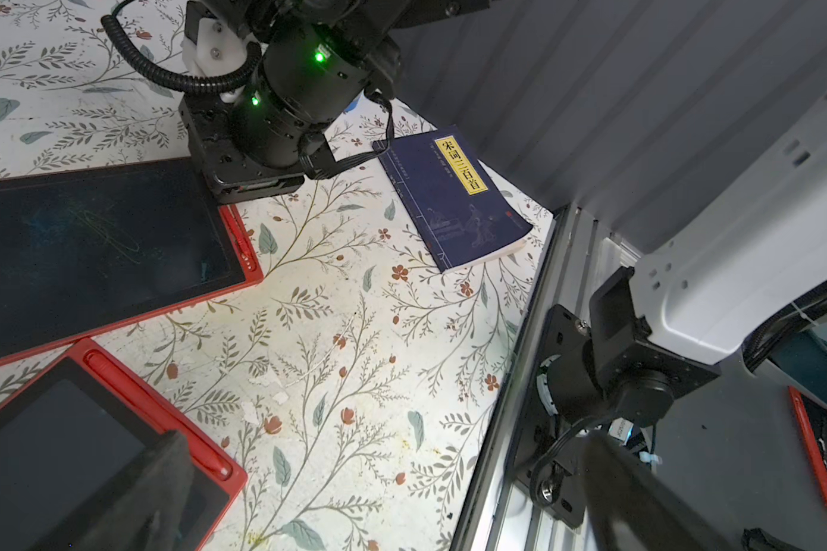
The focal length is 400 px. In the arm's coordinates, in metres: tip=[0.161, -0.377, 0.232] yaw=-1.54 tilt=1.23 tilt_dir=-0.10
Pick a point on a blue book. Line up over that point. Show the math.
Blue book: at (471, 227)
Where the gripper would land: (257, 548)
Error right in the image ≈ 0.185 m
Error up in the image ≈ 0.284 m
Image right, in the arm's axes = (cos(yaw), sin(yaw)) = (cos(-1.54), sin(-1.54)) = (0.031, -1.000)
Image up, in the arm's axes = (-sin(yaw), cos(yaw)) = (1.000, 0.031)
Move = error right * image right + error up * image up = 0.185 * (0.031, -1.000) + 0.284 * (1.000, 0.031) = (0.290, -0.176) m
New position = tip + move = (0.161, -0.377) + (0.290, -0.176) = (0.451, -0.553) m
Distance to move = sqrt(0.290^2 + (-0.176)^2) = 0.339 m
Lined up to begin with (within 0.02 m)? 0.339 >= 0.02, so no
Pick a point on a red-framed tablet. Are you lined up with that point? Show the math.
Red-framed tablet: at (27, 263)
Where the gripper would land: (257, 548)
Error right in the image ≈ -0.194 m
Error up in the image ≈ 0.145 m
Image right, in the arm's axes = (cos(yaw), sin(yaw)) = (cos(-1.54), sin(-1.54)) = (0.031, -1.000)
Image up, in the arm's axes = (-sin(yaw), cos(yaw)) = (1.000, 0.031)
Move = error right * image right + error up * image up = -0.194 * (0.031, -1.000) + 0.145 * (1.000, 0.031) = (0.139, 0.198) m
New position = tip + move = (0.161, -0.377) + (0.139, 0.198) = (0.300, -0.179) m
Distance to move = sqrt(0.139^2 + 0.198^2) = 0.242 m
Lined up (within 0.02 m)? 0.242 >= 0.02, so no
